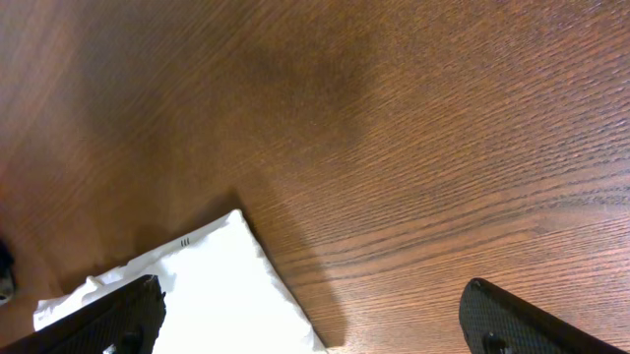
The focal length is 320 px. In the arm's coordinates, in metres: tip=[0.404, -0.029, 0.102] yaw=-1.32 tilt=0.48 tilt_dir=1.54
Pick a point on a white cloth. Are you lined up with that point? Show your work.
White cloth: pixel (234, 314)
Where the gripper would land: (396, 185)
Error right in the picture: about -0.130 m
Error up in the picture: about -0.140 m
Picture right, in the arm's axes = (cos(yaw), sin(yaw)) = (cos(-1.32), sin(-1.32)) = (0.248, -0.969)
Picture up, in the arm's axes = (-sin(yaw), cos(yaw)) = (0.969, 0.248)
Move = error right * picture right + error up * picture up = -0.130 * (0.248, -0.969) + (-0.140) * (0.969, 0.248) = (-0.168, 0.091) m
Goal = tip + move = (0.404, -0.029) + (-0.168, 0.091) = (0.236, 0.062) m
Distance to move = sqrt((-0.168)^2 + 0.091^2) = 0.191 m
Lined up (within 0.02 m)? 0.191 >= 0.02, so no
